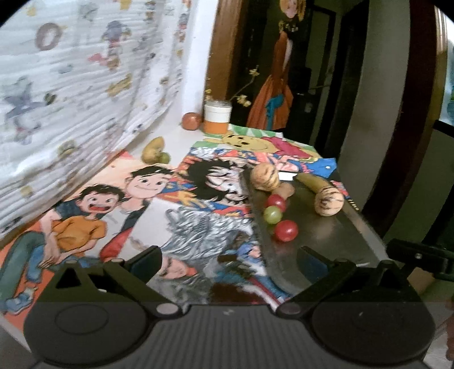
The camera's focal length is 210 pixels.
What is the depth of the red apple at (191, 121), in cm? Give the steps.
Physical span ≈ 6.3 cm
Endpoints: (181, 119), (200, 123)
Apparent span = √((200 − 181)² + (123 − 119)²) = 19 px
Depth = focal length × physical span / apparent span = 210 × 6.3 / 19 = 69.6 cm
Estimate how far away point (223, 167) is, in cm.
45.1
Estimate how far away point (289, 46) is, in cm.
102.8
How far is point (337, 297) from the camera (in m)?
0.062
